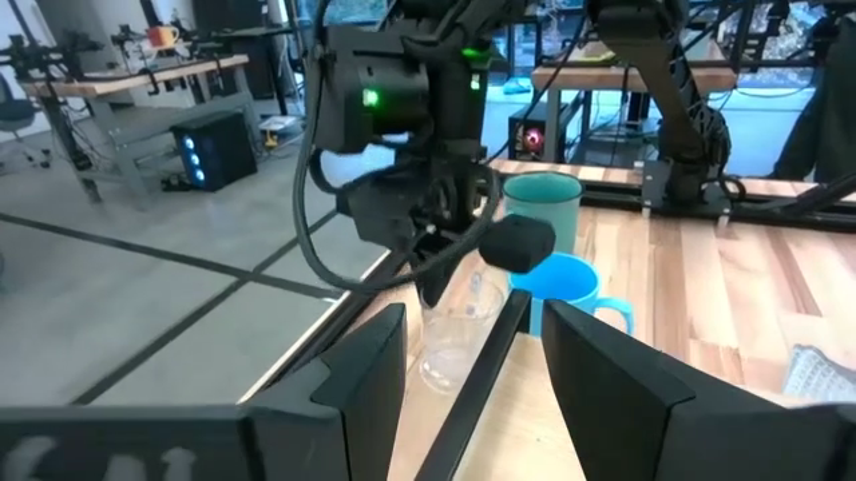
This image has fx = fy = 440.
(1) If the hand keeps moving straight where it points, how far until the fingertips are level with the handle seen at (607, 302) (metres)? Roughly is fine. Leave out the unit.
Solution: 0.26
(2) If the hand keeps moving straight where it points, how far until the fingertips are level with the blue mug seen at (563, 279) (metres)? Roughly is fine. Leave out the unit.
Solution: 0.31
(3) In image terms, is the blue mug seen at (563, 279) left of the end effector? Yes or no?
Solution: no
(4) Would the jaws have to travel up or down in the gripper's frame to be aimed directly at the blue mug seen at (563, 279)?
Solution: down
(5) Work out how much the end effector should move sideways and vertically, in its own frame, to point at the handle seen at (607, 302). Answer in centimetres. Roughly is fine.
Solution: 15 to the right / 13 down
